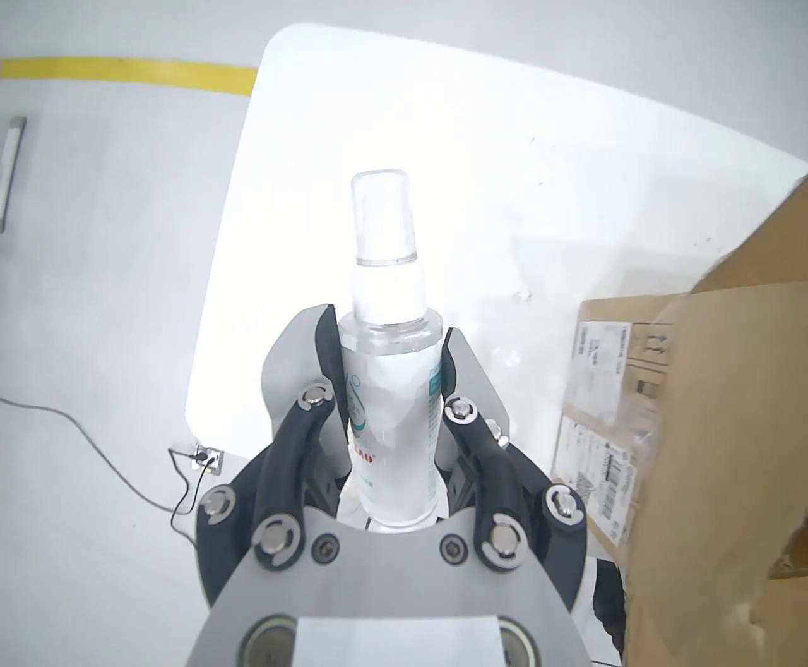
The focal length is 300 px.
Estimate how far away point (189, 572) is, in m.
1.113
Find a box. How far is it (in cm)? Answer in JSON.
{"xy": [683, 443], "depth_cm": 19.3}
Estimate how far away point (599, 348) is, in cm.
31.9
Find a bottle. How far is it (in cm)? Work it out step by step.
Pixel: (391, 336)
Endpoints: (342, 350), (440, 350)
Apparent size = 440 - 342 = 98 px
Physical size ≈ 3.7 cm
Depth = focal length * physical size / apparent size = 300 * 3.7 / 98 = 11.3 cm
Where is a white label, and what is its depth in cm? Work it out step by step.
Pixel: (601, 343)
Endpoints: (590, 413), (605, 322)
Apparent size = sqrt((605 - 590)^2 + (413 - 322)^2) = 92 px
Physical size ≈ 9.9 cm
Depth = focal length * physical size / apparent size = 300 * 9.9 / 92 = 32.3 cm
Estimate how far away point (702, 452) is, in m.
0.176
